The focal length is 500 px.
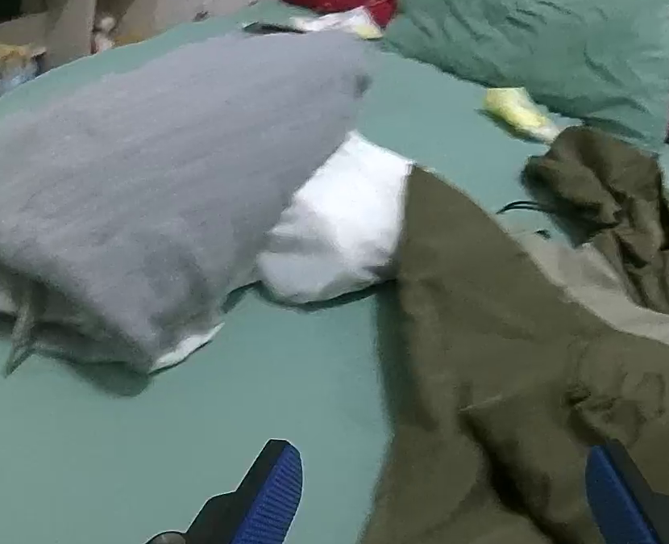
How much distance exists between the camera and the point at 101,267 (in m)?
0.201

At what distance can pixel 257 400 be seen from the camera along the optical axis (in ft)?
0.794

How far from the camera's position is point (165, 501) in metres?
0.190

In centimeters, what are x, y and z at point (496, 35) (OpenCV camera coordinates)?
(30.1, -48.6, 88.6)

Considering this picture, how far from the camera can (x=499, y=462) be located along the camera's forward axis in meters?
0.197

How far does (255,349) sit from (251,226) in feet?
0.216

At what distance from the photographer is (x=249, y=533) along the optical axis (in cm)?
8.1

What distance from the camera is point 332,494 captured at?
0.676 feet

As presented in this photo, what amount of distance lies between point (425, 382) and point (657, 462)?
0.118m

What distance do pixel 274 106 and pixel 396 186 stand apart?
0.101 metres

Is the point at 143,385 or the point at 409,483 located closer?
the point at 409,483

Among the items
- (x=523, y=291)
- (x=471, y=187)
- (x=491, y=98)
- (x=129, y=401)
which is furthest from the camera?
(x=491, y=98)

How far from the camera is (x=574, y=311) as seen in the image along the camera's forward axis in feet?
0.955

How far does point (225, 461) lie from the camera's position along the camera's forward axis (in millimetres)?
212

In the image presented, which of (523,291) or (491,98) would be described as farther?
(491,98)

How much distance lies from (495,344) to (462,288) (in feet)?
0.120

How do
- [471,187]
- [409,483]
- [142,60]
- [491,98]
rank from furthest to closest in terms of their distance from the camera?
[491,98], [142,60], [471,187], [409,483]

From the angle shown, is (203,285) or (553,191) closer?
(203,285)

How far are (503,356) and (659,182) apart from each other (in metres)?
0.354

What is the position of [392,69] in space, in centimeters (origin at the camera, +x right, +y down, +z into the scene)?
(8.9, -36.3, 83.7)

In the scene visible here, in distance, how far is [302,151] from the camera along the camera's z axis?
0.283 metres

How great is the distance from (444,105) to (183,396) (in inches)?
24.78

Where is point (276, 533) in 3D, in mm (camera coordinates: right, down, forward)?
(-14, 53, 93)
